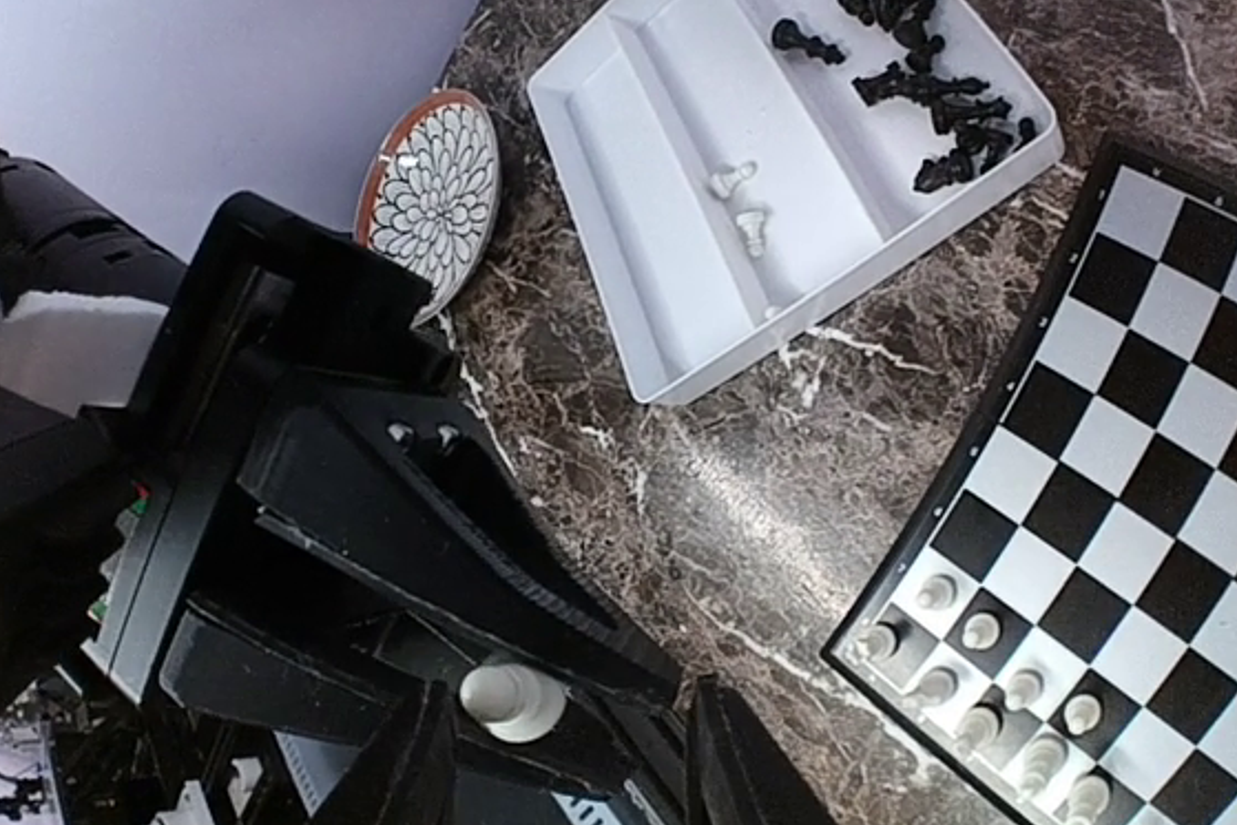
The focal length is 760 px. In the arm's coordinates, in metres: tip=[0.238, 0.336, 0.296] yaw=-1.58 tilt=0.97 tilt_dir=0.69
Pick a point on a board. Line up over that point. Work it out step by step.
Board: pixel (1107, 512)
Where the gripper would land: (999, 562)
Offset right in the image ≈ 0.051 m
Offset up in the image ≈ 0.017 m
Image right, in the arm's axes = (cos(yaw), sin(yaw)) = (cos(-1.58), sin(-1.58)) = (-0.009, -1.000)
Image up, in the arm's axes = (-sin(yaw), cos(yaw)) = (1.000, -0.009)
Move = offset right × image right + offset up × image up = 0.051 × (-0.009, -1.000) + 0.017 × (1.000, -0.009) = (0.017, -0.051) m
Goal = tip + move = (0.238, 0.336) + (0.017, -0.051) = (0.255, 0.285) m
Distance to move = √(0.017² + (-0.051)²) = 0.054 m
Already lined up (within 0.02 m)? 0.054 ≥ 0.02, so no
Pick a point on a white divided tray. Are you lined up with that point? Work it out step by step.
White divided tray: pixel (669, 91)
Where the gripper would land: (999, 562)
Offset right in the image ≈ -0.176 m
Offset up in the image ≈ 0.299 m
Image right, in the arm's axes = (cos(yaw), sin(yaw)) = (cos(-1.58), sin(-1.58)) = (-0.009, -1.000)
Image up, in the arm's axes = (-sin(yaw), cos(yaw)) = (1.000, -0.009)
Move = offset right × image right + offset up × image up = -0.176 × (-0.009, -1.000) + 0.299 × (1.000, -0.009) = (0.301, 0.173) m
Goal = tip + move = (0.238, 0.336) + (0.301, 0.173) = (0.539, 0.509) m
Distance to move = √(0.301² + 0.173²) = 0.347 m
Lined up (within 0.02 m)? 0.347 ≥ 0.02, so no
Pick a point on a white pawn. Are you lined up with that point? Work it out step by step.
White pawn: pixel (724, 182)
Where the gripper would land: (999, 562)
Offset right in the image ≈ -0.135 m
Offset up in the image ≈ 0.217 m
Image right, in the arm's axes = (cos(yaw), sin(yaw)) = (cos(-1.58), sin(-1.58)) = (-0.009, -1.000)
Image up, in the arm's axes = (-sin(yaw), cos(yaw)) = (1.000, -0.009)
Move = offset right × image right + offset up × image up = -0.135 × (-0.009, -1.000) + 0.217 × (1.000, -0.009) = (0.218, 0.133) m
Goal = tip + move = (0.238, 0.336) + (0.218, 0.133) = (0.456, 0.469) m
Distance to move = √(0.218² + 0.133²) = 0.255 m
Lined up (within 0.02 m)? 0.255 ≥ 0.02, so no
